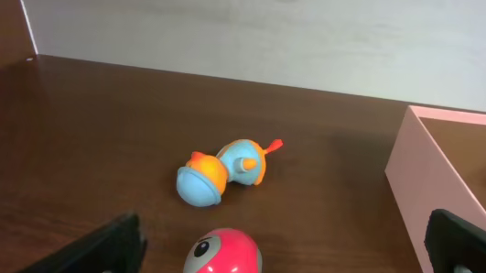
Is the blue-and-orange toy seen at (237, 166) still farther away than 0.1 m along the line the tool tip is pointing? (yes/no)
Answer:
yes
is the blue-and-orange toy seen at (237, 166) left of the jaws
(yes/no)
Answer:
yes
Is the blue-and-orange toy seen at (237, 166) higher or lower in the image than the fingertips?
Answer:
higher
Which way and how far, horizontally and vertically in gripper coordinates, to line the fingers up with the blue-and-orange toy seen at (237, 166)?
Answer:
left by 0.055 m, down by 0.117 m
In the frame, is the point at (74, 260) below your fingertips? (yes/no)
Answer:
yes
